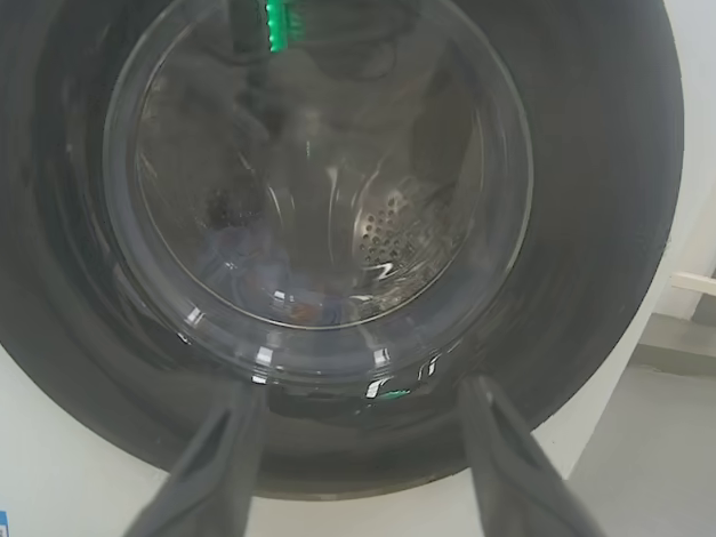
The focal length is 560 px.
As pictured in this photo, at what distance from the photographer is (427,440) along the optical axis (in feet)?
1.40

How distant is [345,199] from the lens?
414mm

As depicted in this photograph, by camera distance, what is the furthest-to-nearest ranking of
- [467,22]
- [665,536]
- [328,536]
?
[665,536]
[328,536]
[467,22]

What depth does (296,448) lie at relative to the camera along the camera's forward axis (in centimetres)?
42.0

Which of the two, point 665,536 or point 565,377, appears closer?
point 565,377

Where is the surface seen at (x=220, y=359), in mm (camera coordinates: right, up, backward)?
(-105, -71, -431)

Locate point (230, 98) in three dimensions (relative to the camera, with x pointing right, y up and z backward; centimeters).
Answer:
(-8.4, 11.1, -37.3)

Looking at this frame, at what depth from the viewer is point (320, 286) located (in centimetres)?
44.1

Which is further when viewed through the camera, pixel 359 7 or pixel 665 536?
pixel 665 536

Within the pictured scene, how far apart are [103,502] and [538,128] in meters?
0.47

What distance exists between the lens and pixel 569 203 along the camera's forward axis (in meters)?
0.37

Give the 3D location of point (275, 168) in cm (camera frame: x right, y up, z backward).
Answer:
(-5.8, 7.0, -40.0)

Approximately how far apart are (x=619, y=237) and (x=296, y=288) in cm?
24.0

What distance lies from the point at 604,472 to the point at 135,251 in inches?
32.75

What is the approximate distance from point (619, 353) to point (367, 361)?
0.21 m

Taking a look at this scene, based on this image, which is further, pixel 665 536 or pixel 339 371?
pixel 665 536

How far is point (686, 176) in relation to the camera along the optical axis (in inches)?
16.26

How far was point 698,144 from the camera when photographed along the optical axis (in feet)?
1.32

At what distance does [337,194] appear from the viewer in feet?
1.35

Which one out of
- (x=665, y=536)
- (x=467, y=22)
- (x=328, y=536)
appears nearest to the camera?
(x=467, y=22)

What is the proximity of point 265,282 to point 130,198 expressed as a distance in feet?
0.37

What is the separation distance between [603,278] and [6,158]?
0.39 m

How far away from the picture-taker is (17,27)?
0.989 ft
